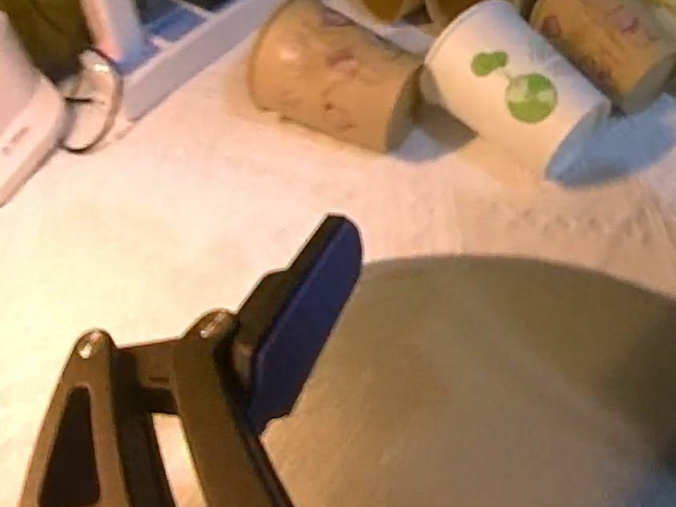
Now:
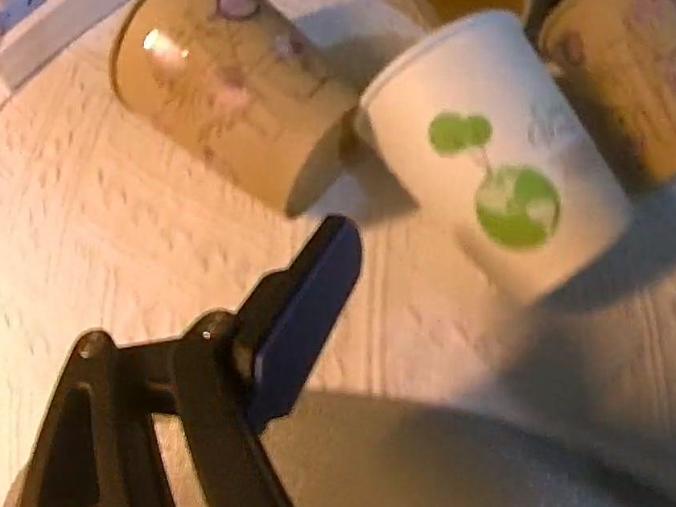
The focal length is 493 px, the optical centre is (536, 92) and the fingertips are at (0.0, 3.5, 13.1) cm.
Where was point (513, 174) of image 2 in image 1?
[525, 78]
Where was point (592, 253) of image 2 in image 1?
[582, 116]
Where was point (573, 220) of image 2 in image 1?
[565, 97]
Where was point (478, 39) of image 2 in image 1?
[490, 13]
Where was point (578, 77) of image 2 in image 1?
[559, 43]
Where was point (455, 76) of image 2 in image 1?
[480, 34]
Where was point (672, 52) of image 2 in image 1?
[615, 9]
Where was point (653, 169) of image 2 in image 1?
[619, 85]
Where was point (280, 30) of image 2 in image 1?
[366, 30]
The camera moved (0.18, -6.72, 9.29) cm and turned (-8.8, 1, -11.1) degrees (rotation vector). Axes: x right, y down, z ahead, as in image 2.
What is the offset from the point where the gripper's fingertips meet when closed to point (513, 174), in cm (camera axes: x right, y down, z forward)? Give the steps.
In image 1: (525, 78)
Lens distortion: small
Without the rotation = (525, 78) rotated by (8.8, -1, 11.1) degrees = (527, -1)
Disparity in y = -1 - 174 = -175 px
Pixels from centre = -1 - 92 = -93 px
Depth = (focal length · move down - pixels from centre · move ahead) / disparity = (493 · (-6.72) - (-93) · 9.29) / (-175) = (-3312.96 - (-863.97)) / (-175) = -2448.99 / (-175) = 14.0 cm
Right of the camera = (x - centre x) · depth / focal length = (513 - 536) · 14.0 / 493 = -0.7 cm
Down from the camera = (y - centre y) · depth / focal length = (174 - 92) · 14.0 / 493 = 2.3 cm
Offset = (right, down, depth) - fingertips = (-0.7, 2.3, 14.0) - (0.0, 3.5, 13.1) = (-0.7, -1.2, 0.9) cm
Between the fingers? maybe
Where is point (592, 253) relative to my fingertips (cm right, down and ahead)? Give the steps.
In image 1: (582, 116)
Lens distortion: small
Without the rotation = (582, 116) rotated by (8.8, -1, 11.1) degrees = (575, 48)
Disparity in y = 48 - 253 = -205 px
Pixels from centre = 48 - 92 = -44 px
Depth = (focal length · move down - pixels from centre · move ahead) / disparity = (493 · (-6.72) - (-44) · 9.29) / (-205) = (-3312.96 - (-408.76)) / (-205) = -2904.2 / (-205) = 14.2 cm
Right of the camera ≈ 1.7 cm
Down from the camera ≈ 4.8 cm
Offset = (right, down, depth) - fingertips = (1.7, 4.8, 14.2) - (0.0, 3.5, 13.1) = (1.7, 1.3, 1.1) cm
Between the fingers? maybe
